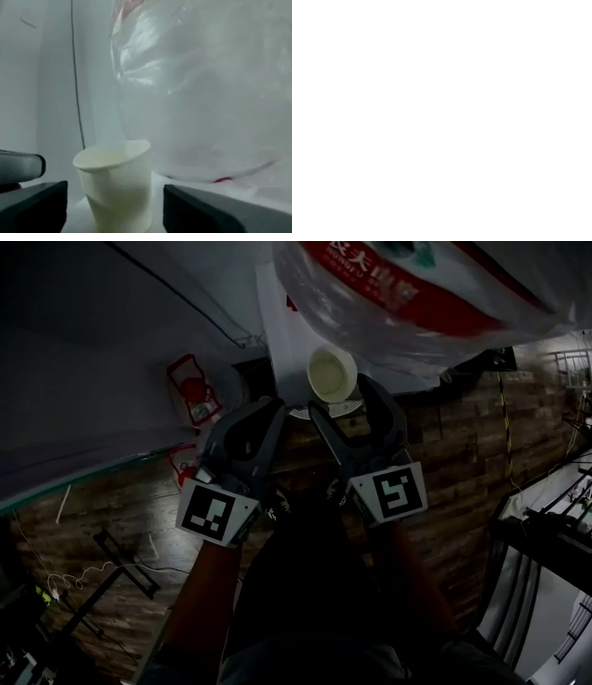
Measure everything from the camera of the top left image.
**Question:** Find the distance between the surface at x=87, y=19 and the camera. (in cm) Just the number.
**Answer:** 39.8

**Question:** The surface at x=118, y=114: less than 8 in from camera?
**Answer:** Nope

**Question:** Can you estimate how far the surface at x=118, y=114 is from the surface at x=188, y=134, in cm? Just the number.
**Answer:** 25.4

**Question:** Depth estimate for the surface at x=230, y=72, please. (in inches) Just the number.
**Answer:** 3.8

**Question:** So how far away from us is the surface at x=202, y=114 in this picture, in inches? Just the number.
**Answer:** 4.5

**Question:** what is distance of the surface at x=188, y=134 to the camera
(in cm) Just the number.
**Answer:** 12.3

